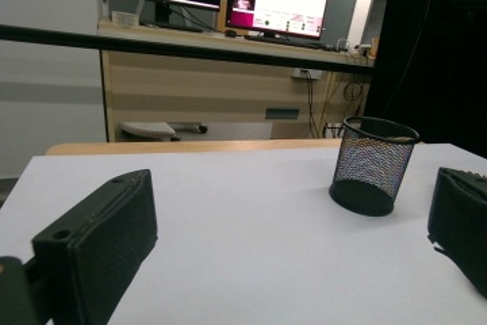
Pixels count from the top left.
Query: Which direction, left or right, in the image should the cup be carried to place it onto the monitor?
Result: Left
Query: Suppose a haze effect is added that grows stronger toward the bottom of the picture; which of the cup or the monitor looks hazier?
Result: The cup
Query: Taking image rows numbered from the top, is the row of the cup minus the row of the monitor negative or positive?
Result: Positive
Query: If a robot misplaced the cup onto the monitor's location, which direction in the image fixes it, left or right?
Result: Right
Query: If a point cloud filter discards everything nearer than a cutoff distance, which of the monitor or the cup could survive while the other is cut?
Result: The monitor
